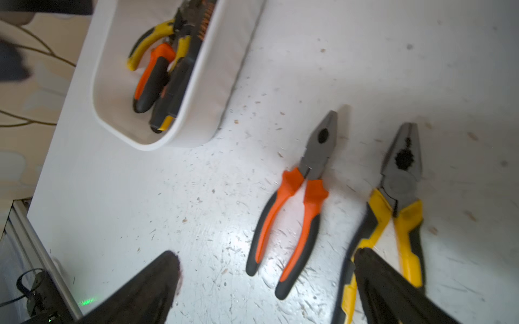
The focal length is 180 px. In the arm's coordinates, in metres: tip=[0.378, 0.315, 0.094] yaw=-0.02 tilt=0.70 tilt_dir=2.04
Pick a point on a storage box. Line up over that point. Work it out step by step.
Storage box: at (137, 15)
Going straight down, the gripper lands at: (296, 228)
Error right in the image ≈ -0.209 m
Error up in the image ≈ 0.253 m
Image right, in the arm's axes = (cos(yaw), sin(yaw)) = (cos(-0.02), sin(-0.02)) = (1.000, -0.020)
Image up, in the arm's axes = (-sin(yaw), cos(yaw)) = (0.020, 1.000)
Move = error right × image right + error up × image up = -0.209 × (1.000, -0.020) + 0.253 × (0.020, 1.000) = (-0.204, 0.257) m
New position = tip + move = (0.378, 0.315) + (-0.204, 0.257) = (0.174, 0.572) m
Length of the move = √((-0.204)² + 0.257²) = 0.328 m
Lined up to begin with (within 0.02 m)? 0.328 ≥ 0.02, so no
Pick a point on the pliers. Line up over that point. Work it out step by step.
Pliers: at (319, 145)
Going straight down, the gripper lands at: (296, 228)
Error right in the image ≈ 0.025 m
Error up in the image ≈ 0.070 m
Image right, in the arm's axes = (cos(yaw), sin(yaw)) = (cos(-0.02), sin(-0.02)) = (1.000, -0.020)
Image up, in the arm's axes = (-sin(yaw), cos(yaw)) = (0.020, 1.000)
Move = error right × image right + error up × image up = 0.025 × (1.000, -0.020) + 0.070 × (0.020, 1.000) = (0.026, 0.070) m
New position = tip + move = (0.378, 0.315) + (0.026, 0.070) = (0.404, 0.385) m
Length of the move = √(0.026² + 0.070²) = 0.075 m
Lined up to begin with (within 0.02 m)? 0.075 ≥ 0.02, so no
